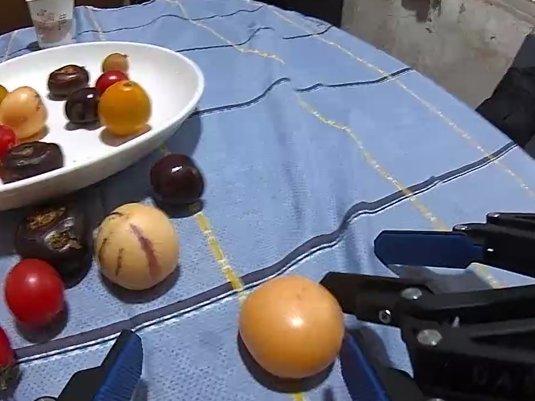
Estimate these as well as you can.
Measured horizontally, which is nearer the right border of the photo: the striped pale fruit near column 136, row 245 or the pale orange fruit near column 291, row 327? The pale orange fruit
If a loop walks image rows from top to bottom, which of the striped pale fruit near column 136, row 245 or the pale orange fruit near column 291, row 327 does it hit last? The pale orange fruit
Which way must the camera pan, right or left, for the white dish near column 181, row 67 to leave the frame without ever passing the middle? Right
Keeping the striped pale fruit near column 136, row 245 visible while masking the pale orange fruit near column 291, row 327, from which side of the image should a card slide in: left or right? Right
